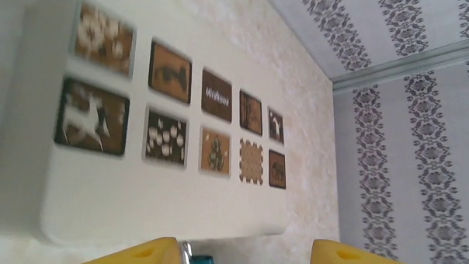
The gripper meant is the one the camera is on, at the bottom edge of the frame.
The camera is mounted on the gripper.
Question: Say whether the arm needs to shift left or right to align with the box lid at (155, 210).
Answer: left

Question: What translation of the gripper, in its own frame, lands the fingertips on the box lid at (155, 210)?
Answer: left 56 mm, down 50 mm and forward 83 mm

